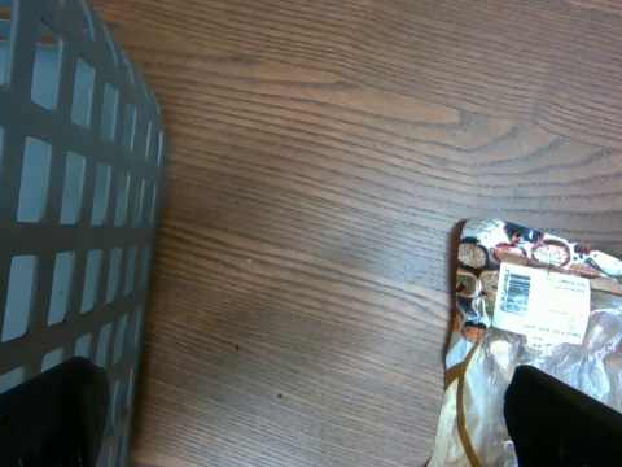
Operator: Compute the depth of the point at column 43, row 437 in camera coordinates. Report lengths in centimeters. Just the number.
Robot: 8
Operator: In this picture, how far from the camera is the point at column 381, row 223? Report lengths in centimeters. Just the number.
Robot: 29
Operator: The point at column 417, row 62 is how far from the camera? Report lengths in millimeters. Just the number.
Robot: 293
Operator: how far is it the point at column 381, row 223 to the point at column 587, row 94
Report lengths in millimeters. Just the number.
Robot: 165
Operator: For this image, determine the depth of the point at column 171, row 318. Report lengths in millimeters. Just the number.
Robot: 297
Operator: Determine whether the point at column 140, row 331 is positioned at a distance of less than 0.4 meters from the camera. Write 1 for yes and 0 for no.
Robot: 1
